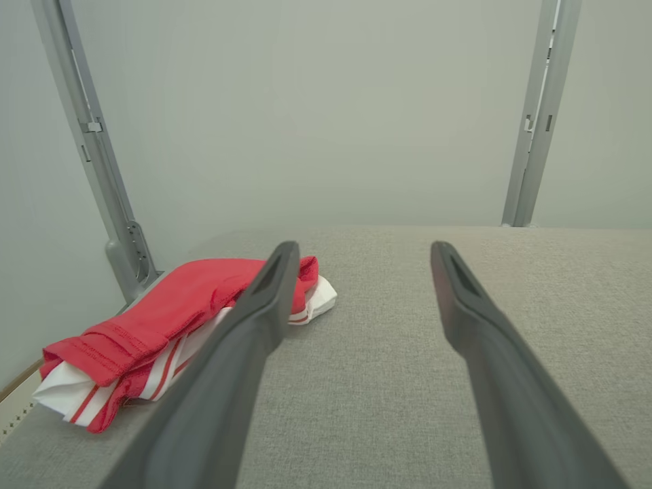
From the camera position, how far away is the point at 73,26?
68.2 centimetres

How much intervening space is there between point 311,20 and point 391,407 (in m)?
0.706

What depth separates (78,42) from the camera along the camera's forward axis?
0.709 meters

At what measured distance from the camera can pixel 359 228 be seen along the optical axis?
20.70 inches

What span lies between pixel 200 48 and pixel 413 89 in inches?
18.14

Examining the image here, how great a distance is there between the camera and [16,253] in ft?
1.914

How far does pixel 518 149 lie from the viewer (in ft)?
2.328

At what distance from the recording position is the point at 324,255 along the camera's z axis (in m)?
0.446

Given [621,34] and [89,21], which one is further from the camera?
[89,21]

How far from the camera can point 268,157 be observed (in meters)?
0.797

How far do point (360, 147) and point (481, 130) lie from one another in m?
0.270

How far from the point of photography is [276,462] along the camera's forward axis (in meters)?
0.227

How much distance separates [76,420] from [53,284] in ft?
1.787

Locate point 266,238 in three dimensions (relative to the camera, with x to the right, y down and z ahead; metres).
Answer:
(-0.091, -0.010, 0.521)

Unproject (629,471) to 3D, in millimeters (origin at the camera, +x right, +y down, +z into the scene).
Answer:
(195, 147, 194)

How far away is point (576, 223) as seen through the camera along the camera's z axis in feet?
2.518

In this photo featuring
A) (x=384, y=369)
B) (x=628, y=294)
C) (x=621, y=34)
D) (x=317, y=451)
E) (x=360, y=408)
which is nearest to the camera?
(x=317, y=451)

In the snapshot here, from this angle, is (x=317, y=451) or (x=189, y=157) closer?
(x=317, y=451)

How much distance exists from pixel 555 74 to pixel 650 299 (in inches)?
21.13

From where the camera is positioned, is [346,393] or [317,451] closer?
[317,451]

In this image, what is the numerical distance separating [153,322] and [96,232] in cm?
61.8

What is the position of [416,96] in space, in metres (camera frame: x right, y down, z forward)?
(0.194, -0.318, 0.690)

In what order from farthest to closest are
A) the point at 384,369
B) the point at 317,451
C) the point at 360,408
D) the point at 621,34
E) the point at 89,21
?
1. the point at 89,21
2. the point at 621,34
3. the point at 384,369
4. the point at 360,408
5. the point at 317,451
